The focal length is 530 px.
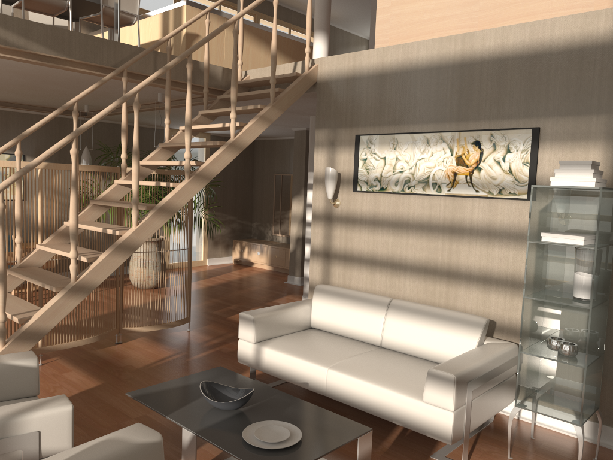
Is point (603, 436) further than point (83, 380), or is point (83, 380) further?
point (83, 380)

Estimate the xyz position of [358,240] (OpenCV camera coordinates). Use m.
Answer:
(0.45, 0.09, 4.59)

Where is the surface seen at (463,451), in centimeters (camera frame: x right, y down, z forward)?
(87, 123, 295)

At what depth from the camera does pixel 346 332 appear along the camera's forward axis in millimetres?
4066

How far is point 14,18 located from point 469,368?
397cm

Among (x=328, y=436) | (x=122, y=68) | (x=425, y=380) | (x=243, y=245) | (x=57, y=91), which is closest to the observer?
(x=328, y=436)

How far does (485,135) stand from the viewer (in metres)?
3.78

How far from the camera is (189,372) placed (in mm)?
4303

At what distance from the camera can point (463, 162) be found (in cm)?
390

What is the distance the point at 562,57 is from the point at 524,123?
47cm

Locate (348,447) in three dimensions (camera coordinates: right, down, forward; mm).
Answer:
(252, 1297, 3174)

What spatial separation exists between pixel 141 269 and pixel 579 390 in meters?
5.66

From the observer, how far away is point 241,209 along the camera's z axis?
404 inches

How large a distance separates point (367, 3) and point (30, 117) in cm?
647

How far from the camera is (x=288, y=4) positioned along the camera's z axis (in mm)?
10552

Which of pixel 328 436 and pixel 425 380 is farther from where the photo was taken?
pixel 425 380

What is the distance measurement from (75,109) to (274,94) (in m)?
1.60

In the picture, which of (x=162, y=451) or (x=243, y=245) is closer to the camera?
(x=162, y=451)

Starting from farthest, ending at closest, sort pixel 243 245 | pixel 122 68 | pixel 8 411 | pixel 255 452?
pixel 243 245 → pixel 122 68 → pixel 255 452 → pixel 8 411

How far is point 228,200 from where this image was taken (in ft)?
32.9

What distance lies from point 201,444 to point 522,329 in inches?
78.4

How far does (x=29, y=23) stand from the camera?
13.1 ft

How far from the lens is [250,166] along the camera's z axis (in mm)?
10339
